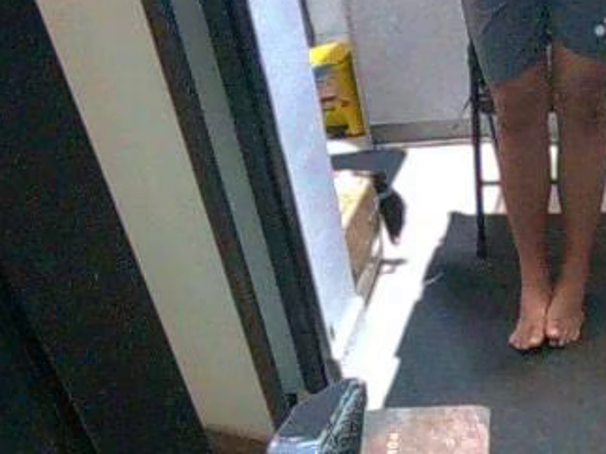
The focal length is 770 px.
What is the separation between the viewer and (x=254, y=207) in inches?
48.26

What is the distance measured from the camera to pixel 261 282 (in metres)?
1.248

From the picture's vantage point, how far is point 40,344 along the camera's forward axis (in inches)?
15.36

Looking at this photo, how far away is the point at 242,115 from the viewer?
116.9 centimetres

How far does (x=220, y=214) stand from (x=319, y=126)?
14.31 inches

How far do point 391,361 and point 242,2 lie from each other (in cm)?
71.8

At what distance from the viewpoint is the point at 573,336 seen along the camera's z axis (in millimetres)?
1412

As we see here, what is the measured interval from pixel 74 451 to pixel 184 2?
0.800 meters

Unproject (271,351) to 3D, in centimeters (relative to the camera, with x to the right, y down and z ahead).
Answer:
(-4.6, 19.2, 119.0)

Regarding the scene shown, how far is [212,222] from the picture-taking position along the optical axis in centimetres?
109.6

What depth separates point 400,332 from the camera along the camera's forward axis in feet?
5.136

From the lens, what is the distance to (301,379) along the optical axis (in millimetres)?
1356

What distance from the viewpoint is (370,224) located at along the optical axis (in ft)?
5.646

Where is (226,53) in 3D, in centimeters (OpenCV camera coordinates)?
(-10.2, -23.9, 113.6)

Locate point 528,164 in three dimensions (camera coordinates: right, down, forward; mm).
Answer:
(437, -122, 1469)
